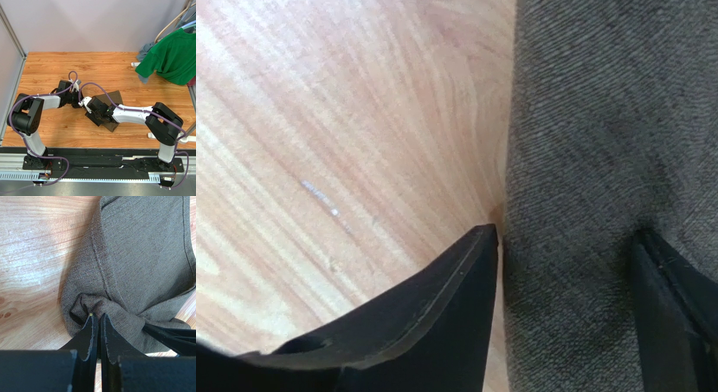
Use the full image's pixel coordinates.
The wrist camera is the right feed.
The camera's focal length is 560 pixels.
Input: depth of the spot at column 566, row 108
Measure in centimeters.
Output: Depth: 13 cm.
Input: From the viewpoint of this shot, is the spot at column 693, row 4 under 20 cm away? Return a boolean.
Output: true
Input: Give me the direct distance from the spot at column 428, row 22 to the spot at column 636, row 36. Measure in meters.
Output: That's roughly 0.05 m.
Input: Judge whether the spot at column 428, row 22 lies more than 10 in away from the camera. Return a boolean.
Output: false
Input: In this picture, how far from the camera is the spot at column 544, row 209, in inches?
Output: Its depth is about 6 in.
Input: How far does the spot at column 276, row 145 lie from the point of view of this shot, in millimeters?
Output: Depth: 153 mm.
